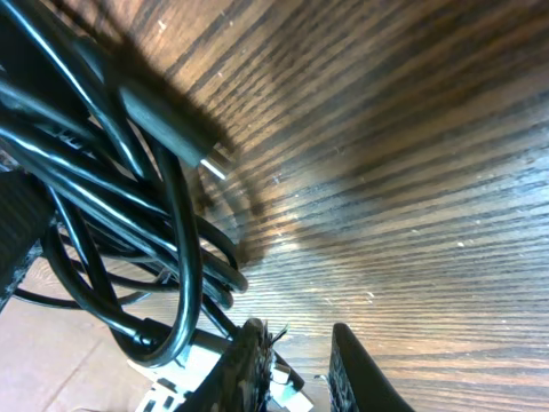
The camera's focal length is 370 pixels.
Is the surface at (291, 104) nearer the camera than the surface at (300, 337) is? Yes.
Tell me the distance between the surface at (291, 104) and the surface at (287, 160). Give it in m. 0.016 m.
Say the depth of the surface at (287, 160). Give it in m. 0.086 m.
